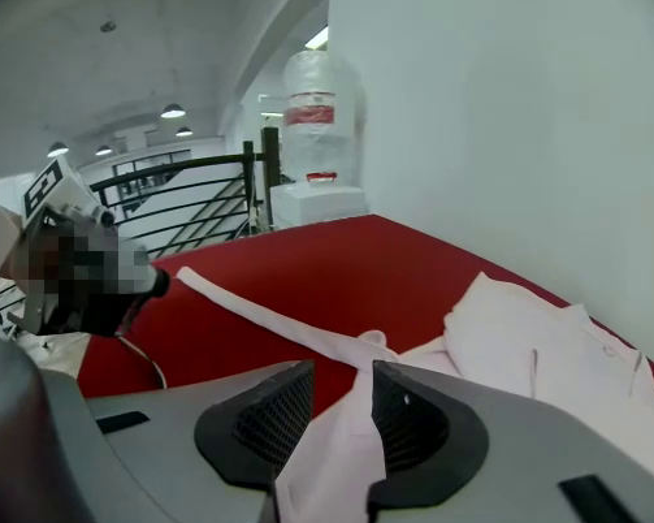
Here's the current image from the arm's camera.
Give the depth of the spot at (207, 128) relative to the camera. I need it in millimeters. 3988 millimeters
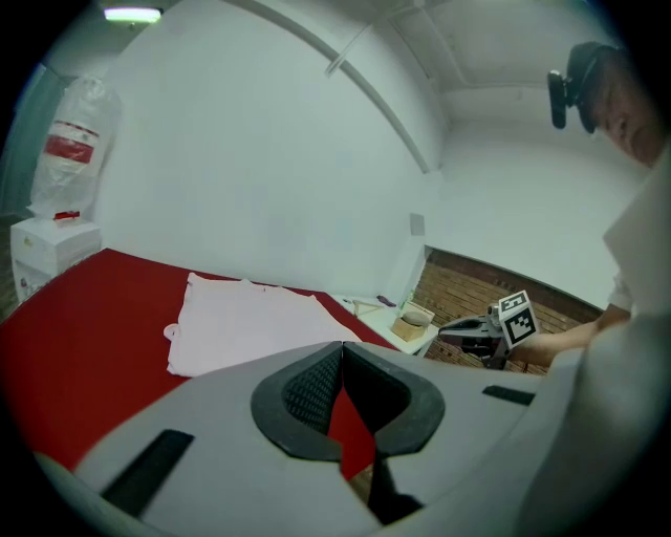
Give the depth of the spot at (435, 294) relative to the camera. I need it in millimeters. 1395 millimeters
